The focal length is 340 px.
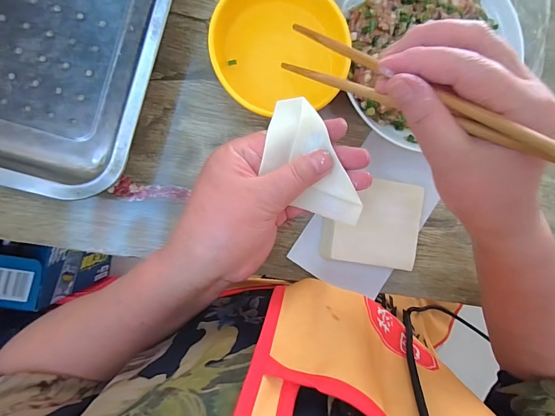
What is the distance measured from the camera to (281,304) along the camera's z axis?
0.240 metres

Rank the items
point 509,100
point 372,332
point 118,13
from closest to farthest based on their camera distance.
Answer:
point 509,100, point 372,332, point 118,13

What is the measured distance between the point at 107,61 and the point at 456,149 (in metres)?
0.297

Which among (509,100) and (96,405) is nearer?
(509,100)

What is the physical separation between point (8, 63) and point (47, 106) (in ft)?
0.149

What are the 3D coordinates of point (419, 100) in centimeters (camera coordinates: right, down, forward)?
(8.0, -6.0, 18.5)

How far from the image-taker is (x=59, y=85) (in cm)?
31.1

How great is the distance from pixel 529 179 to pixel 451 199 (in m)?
0.042

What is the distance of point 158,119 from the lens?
320 millimetres

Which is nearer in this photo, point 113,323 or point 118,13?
point 113,323

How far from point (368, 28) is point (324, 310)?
0.240 metres

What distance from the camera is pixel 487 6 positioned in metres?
0.315

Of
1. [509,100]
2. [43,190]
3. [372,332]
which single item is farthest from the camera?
[43,190]

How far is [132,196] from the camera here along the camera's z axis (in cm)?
31.9

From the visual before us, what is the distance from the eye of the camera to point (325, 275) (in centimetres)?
32.5

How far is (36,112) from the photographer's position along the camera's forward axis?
31.1 centimetres

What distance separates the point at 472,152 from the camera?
181mm

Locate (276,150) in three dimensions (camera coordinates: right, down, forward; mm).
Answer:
(0, -40, 237)

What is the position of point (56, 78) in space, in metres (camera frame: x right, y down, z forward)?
(-0.188, -0.111, 0.311)

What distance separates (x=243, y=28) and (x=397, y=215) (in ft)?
0.689

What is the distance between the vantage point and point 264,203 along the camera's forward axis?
0.218m
